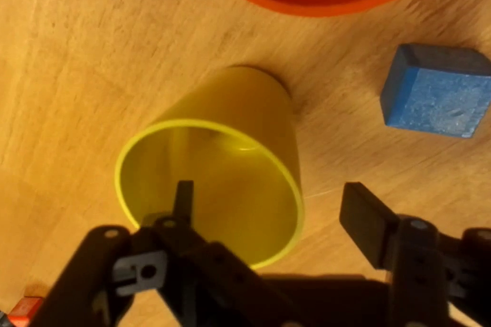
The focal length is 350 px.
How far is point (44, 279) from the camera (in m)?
0.398
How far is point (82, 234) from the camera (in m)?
0.325
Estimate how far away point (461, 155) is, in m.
0.182
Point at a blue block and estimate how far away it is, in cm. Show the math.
Pixel: (444, 99)
Edges: (434, 133), (448, 47)
Apparent size = sqrt((448 - 434)^2 + (133 - 47)^2) = 87 px
Actual size: about 3.8 cm
Depth = focal length * actual size / apparent size = 350 * 3.8 / 87 = 15.3 cm
